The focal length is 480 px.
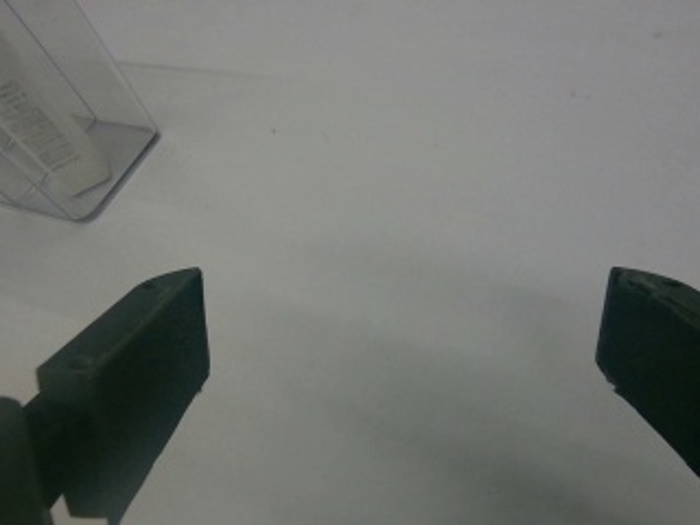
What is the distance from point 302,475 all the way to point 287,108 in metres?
0.159

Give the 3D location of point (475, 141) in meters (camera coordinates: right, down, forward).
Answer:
(0.050, -0.048, 0.186)

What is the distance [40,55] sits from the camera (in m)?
0.169

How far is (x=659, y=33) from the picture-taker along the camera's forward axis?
0.656 feet

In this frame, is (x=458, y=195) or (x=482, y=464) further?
(x=458, y=195)

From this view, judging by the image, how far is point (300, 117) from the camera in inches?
8.47

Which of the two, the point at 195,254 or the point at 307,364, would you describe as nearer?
the point at 307,364

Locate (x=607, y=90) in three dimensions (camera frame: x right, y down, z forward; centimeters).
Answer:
(10.3, -6.9, 18.8)

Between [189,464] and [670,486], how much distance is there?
12.7cm

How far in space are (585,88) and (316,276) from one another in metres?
0.134

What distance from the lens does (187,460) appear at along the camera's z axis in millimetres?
139

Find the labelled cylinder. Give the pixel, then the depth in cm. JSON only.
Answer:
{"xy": [22, 121], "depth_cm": 17.3}

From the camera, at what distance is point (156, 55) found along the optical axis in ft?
0.885

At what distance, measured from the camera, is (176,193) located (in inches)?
8.00

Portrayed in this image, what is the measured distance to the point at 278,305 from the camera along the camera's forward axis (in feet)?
0.532

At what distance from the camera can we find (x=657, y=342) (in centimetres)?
7.3

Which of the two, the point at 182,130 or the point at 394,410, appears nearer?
the point at 394,410

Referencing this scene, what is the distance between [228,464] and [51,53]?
15.7 centimetres

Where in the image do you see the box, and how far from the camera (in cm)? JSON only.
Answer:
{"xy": [112, 149], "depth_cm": 22.4}
